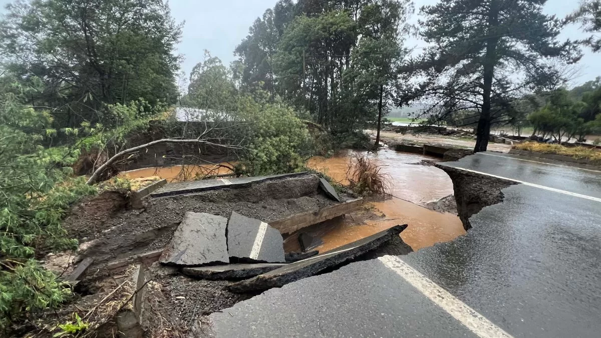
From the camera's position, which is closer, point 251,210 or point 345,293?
point 345,293

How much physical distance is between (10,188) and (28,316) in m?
1.18

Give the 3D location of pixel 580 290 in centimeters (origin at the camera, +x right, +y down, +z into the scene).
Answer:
(173, 75, 168)

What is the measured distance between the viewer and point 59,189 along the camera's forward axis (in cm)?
333

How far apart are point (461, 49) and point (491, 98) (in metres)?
3.12

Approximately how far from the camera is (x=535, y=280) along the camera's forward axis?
175cm

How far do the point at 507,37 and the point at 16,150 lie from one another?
16492 mm

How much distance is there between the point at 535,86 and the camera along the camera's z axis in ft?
41.7

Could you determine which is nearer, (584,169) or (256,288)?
(256,288)

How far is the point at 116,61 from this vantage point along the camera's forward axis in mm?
11984

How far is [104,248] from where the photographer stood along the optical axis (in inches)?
135

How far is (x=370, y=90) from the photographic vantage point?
2109 centimetres

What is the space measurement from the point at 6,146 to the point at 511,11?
1731cm

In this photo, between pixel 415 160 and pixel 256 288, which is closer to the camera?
pixel 256 288

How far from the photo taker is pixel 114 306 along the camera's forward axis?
167 centimetres

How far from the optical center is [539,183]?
4.59 meters

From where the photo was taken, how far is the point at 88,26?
36.8 ft

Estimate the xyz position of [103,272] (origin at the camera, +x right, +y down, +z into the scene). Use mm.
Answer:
(-2044, 1075, 2814)

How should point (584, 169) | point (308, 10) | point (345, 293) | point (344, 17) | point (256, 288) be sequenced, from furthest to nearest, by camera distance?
point (308, 10) > point (344, 17) > point (584, 169) > point (256, 288) > point (345, 293)

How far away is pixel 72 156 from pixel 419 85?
1583 centimetres

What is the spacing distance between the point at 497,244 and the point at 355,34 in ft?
74.0

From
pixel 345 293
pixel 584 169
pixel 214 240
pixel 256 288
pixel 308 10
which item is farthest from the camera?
pixel 308 10

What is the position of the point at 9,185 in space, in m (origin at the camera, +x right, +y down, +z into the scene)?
(-2.42, 0.13, 2.26)
